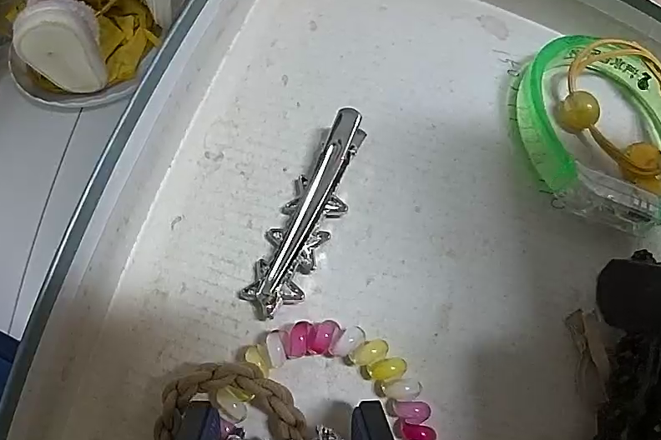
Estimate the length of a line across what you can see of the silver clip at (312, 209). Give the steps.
Actual span ≈ 6.8 cm
Edge pixels: (259, 316), (360, 115)
Span in the image = sqrt((360 - 259)^2 + (316 - 115)^2) = 225 px
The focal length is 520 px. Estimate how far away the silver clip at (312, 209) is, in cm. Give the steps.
Distance from the camera = focal length * actual span / span in the image = 520 * 6.8 / 225 = 15.7 cm
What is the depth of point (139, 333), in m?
0.15
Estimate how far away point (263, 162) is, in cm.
15.8
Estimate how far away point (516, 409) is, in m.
0.14
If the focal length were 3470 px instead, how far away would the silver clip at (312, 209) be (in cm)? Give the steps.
Distance from the camera = focal length * actual span / span in the image = 3470 * 6.8 / 225 = 104.9 cm
